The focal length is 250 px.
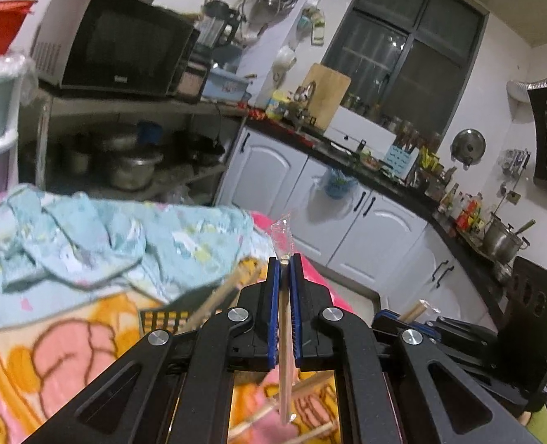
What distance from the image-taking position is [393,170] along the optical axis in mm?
1698

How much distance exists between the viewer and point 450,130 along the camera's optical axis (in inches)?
59.89

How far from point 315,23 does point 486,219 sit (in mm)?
1871

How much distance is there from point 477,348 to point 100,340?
1.439 ft

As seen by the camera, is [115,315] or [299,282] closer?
[299,282]

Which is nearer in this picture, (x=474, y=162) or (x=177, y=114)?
(x=177, y=114)

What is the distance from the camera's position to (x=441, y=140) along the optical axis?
61.88 inches

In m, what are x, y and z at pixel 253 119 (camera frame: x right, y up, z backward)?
(-0.119, 0.585, -1.377)

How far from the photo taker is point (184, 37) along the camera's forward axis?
23.44 inches

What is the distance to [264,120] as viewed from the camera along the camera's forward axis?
137.2 centimetres

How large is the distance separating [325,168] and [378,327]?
1277 mm

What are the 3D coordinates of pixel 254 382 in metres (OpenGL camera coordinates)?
(-0.030, -0.243, -0.329)

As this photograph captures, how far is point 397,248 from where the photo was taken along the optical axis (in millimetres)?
1412

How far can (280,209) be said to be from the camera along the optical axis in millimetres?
1545

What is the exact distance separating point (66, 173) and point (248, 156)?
102.2cm

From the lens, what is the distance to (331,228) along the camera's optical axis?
4.901ft

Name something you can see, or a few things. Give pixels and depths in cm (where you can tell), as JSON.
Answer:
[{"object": "pink blanket", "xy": [50, 372]}, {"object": "crumpled blue cloth", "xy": [107, 244], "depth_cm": 36.1}, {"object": "basket", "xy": [165, 316], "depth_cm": 25.9}]

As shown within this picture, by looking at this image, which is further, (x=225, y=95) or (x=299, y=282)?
(x=225, y=95)
